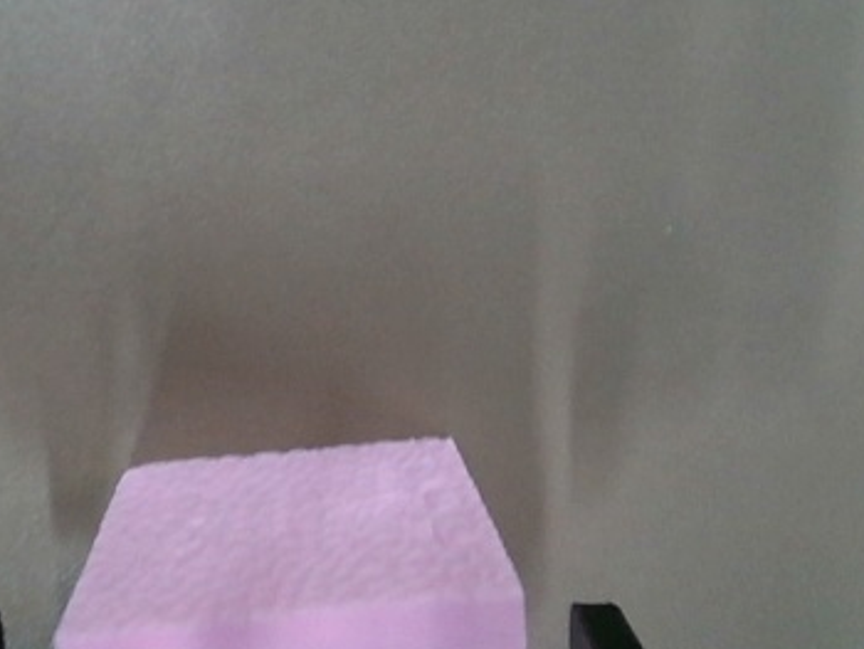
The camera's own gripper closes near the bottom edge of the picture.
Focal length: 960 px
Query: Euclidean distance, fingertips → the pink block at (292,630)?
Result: Estimated at 2.1 inches.
